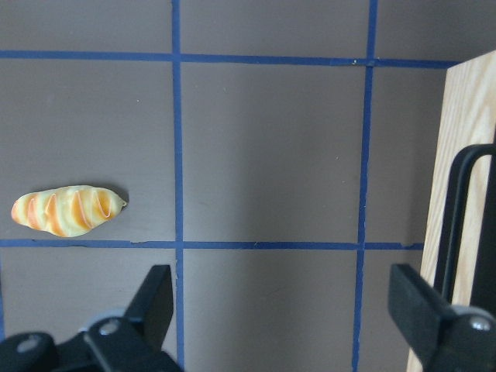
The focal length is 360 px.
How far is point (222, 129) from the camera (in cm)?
45.4
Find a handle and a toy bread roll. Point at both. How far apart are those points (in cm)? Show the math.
Handle: pixel (457, 225), depth ≈ 23.6 cm
Toy bread roll: pixel (68, 211), depth ≈ 42.2 cm
Difference across the image ≈ 34.9 cm
Depth difference = 42.2 - 23.6 = 18.6 cm
Distance = √(difference across the image² + depth difference²) = √(34.9² + 18.6²) = 39.5 cm
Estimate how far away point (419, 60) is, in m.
0.449
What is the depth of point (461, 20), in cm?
44.5
